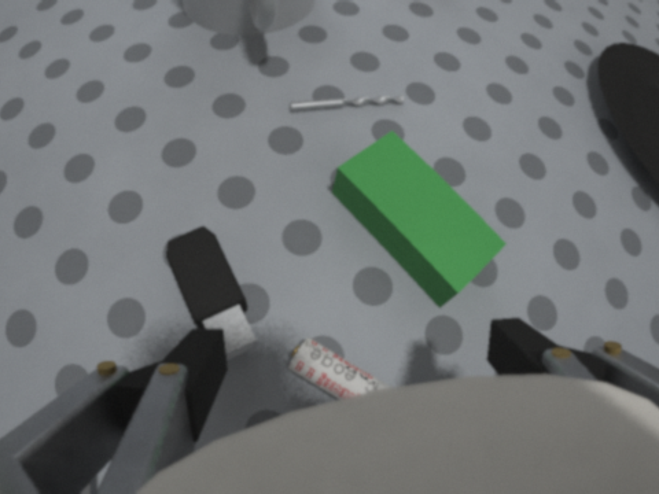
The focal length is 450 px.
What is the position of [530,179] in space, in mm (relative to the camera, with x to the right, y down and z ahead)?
(107, -36, 220)

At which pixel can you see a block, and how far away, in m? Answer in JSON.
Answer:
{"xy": [416, 217], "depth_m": 0.177}

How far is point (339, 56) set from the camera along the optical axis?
239mm

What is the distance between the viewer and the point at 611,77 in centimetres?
25.2

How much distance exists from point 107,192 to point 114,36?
0.379 feet

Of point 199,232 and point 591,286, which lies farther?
point 591,286

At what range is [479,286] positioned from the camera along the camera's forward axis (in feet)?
0.632

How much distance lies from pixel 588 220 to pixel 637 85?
0.151 meters

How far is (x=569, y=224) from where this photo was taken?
0.696ft

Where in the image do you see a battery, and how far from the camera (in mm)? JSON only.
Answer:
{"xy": [331, 371], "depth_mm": 157}

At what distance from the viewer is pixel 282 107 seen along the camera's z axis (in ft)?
0.719

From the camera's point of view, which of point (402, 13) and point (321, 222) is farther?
point (402, 13)

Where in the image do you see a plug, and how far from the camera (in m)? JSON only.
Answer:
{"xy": [210, 288], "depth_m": 0.160}

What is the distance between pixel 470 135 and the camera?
0.226 m

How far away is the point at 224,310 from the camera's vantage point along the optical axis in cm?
16.0

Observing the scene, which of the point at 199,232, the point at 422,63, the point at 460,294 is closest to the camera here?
the point at 199,232

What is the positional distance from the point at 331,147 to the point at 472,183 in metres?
0.073

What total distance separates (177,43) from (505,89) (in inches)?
7.78

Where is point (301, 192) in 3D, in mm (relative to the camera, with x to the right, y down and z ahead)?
(-13, -25, 201)

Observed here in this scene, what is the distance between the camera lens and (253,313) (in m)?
0.177
